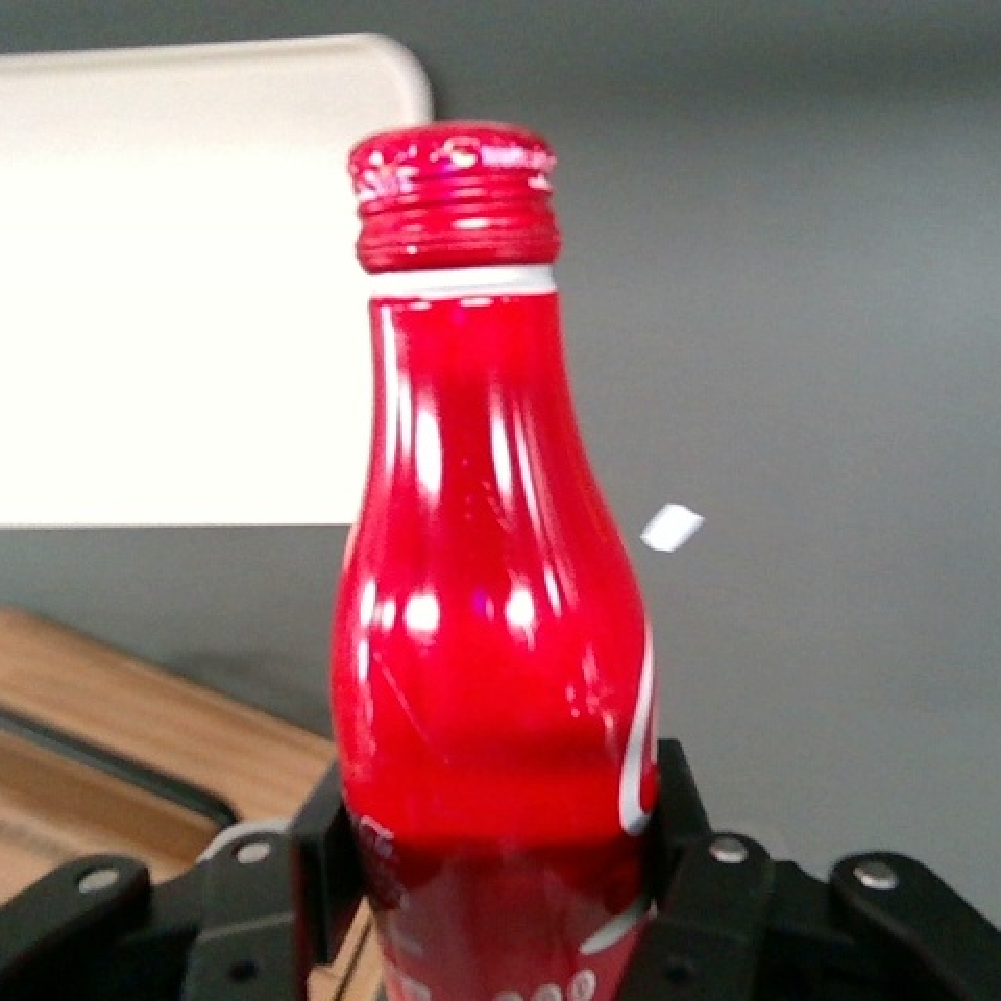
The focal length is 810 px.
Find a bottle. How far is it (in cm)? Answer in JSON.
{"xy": [495, 672], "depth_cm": 10.9}
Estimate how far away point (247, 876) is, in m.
0.10
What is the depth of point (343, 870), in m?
0.12
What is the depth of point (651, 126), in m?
0.42
